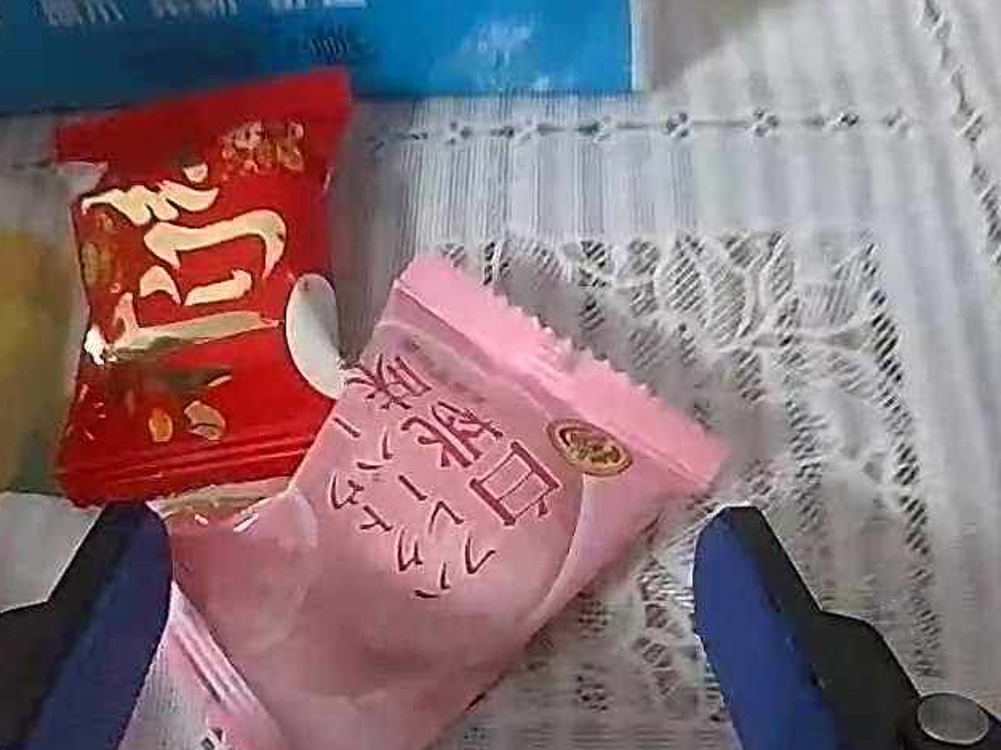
Q1. To line the pink packet near (458, 538) up vertically with the red packet near (207, 303) in the picture, must the pink packet near (458, 538) slide to the left?
A1. Yes.

Q2. To put the red packet near (207, 303) at the image centre by sliding the object itself, should it move right or left?
A2. Right.

